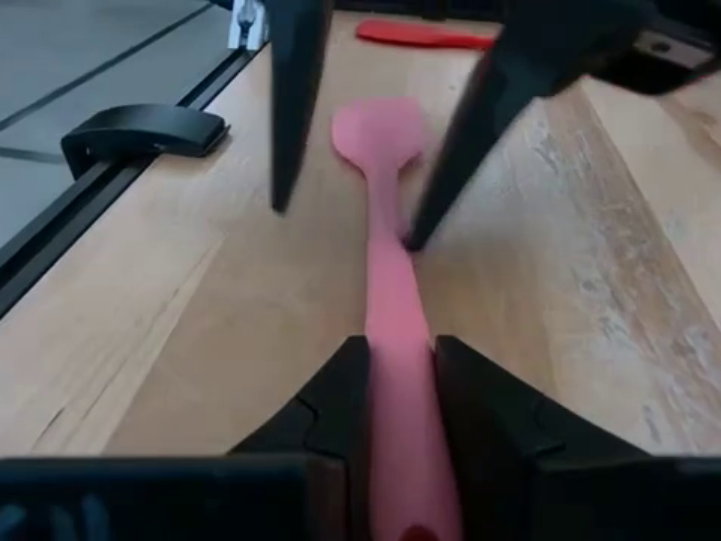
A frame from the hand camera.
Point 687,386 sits 101 millimeters from the camera.
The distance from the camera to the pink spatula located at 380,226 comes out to 129 millimeters.
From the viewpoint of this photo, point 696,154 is 173 millimeters away.
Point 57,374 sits 91 millimeters from the camera.
